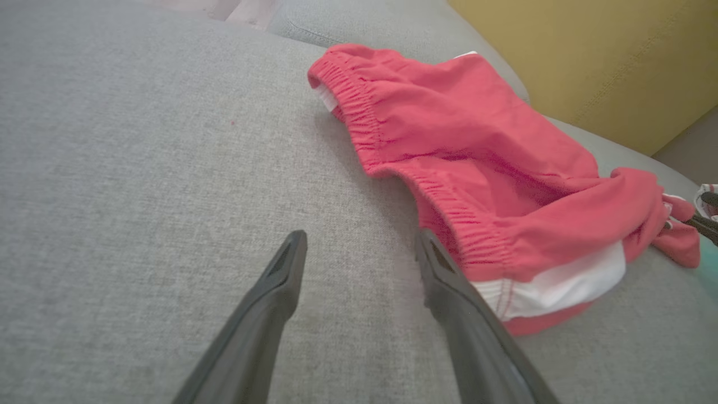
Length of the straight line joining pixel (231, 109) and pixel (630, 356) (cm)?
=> Just about 27.9 cm.
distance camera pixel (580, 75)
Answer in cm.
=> Roughly 52.9 cm.
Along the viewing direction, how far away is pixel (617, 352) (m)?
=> That's 0.145 m.
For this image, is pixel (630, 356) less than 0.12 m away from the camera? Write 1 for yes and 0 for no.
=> 0
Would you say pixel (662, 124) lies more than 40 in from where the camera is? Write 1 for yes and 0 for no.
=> 0
